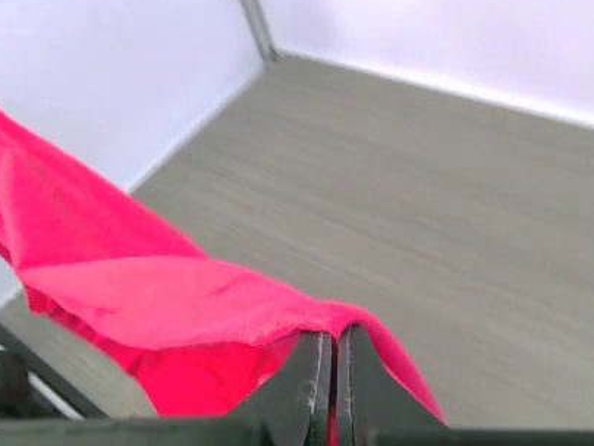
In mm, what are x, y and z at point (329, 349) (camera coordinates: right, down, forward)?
(7, 26, 114)

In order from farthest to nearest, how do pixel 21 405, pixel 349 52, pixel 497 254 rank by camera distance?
pixel 349 52
pixel 497 254
pixel 21 405

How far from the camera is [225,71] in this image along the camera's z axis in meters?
1.164

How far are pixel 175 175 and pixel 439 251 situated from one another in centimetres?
45.8

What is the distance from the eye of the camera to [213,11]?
1.103 meters

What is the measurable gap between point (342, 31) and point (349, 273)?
1.687ft

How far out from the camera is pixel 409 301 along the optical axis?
67.7 cm

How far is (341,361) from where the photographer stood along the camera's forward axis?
10.8 cm

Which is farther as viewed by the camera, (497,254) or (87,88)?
(87,88)

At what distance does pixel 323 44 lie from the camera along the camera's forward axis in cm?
110.1

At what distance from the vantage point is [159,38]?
103.5 cm

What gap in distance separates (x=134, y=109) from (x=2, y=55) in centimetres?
22.7

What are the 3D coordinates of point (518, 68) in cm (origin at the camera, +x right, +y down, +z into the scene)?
(33.2, -23.2, 84.9)

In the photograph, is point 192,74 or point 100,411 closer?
point 100,411

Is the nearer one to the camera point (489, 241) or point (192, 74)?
point (489, 241)

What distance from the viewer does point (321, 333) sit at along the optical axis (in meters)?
0.125

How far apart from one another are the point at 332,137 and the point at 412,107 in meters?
0.134

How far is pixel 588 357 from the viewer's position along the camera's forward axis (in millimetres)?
571

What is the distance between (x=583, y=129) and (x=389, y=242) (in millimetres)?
318

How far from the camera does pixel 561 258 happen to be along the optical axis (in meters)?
0.653

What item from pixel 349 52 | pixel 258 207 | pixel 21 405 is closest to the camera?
pixel 21 405

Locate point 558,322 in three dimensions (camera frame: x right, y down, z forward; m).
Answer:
(0.288, 0.109, 0.605)

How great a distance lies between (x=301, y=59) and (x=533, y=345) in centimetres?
67.9
